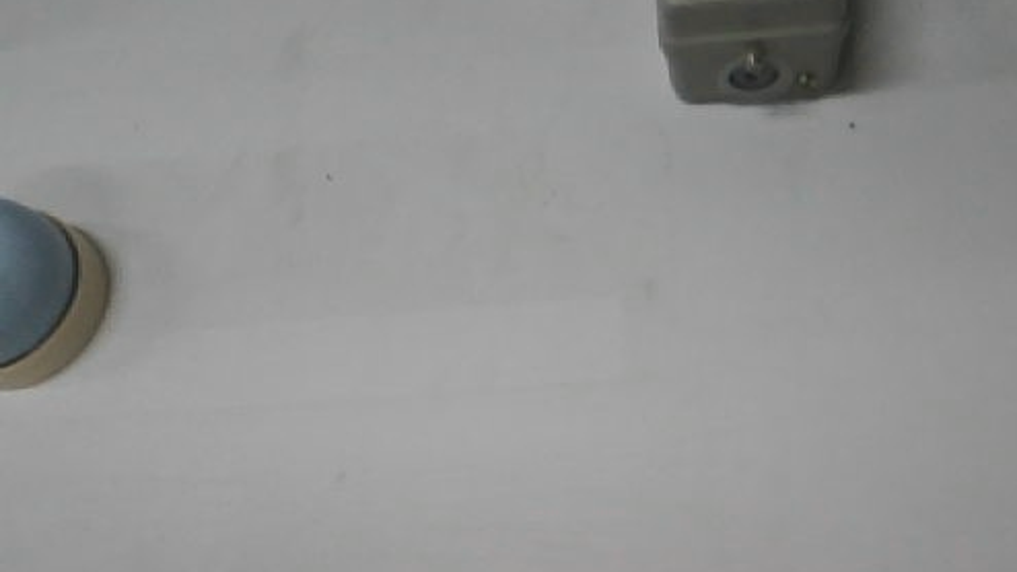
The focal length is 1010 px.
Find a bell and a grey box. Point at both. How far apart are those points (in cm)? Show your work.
Bell: pixel (42, 295), depth ~ 33.4 cm
Grey box: pixel (752, 25), depth ~ 31.8 cm
Offset across the image ~ 24.5 cm
Depth offset = 33.4 - 31.8 = 1.6 cm
Total distance = sqrt(offset across the image**2 + depth offset**2) = sqrt(24.5**2 + 1.6**2) = 24.6 cm
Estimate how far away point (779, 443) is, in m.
0.317
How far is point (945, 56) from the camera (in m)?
0.354
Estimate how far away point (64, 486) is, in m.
0.337
